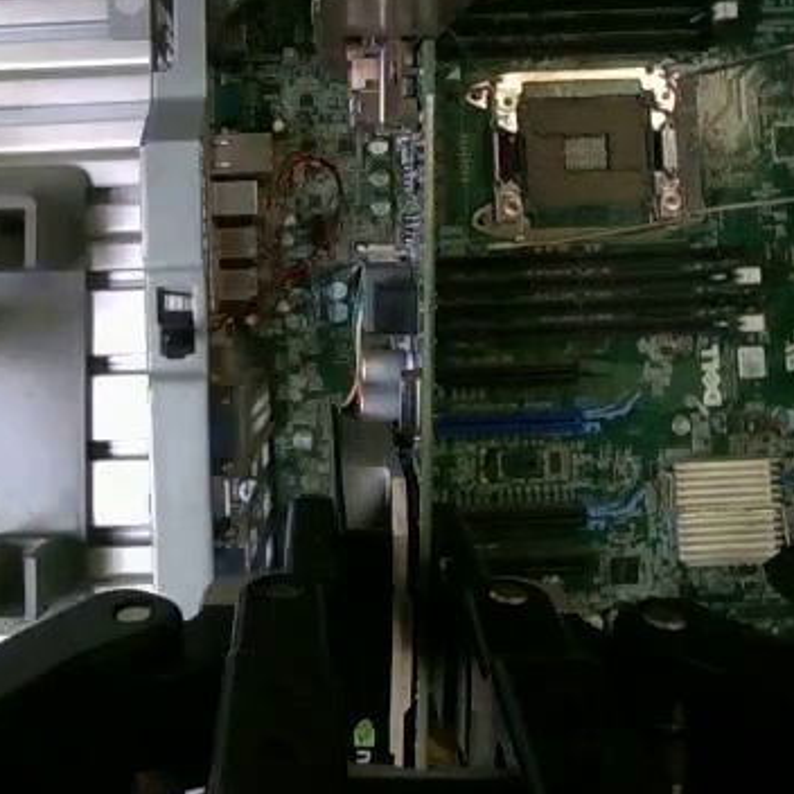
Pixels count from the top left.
With respect to the image's vertical axis, is the motherboard at (585, 260) displaced down or up from the CPU socket?
1. up
2. down
2. down
which way would the CPU socket have to go, left or right, to be in the middle of the frame horizontally?
1. right
2. left
2. left
Is the width of the CPU socket small enough for fingers that open to 10 centimetres?
1. Yes
2. No
1. Yes
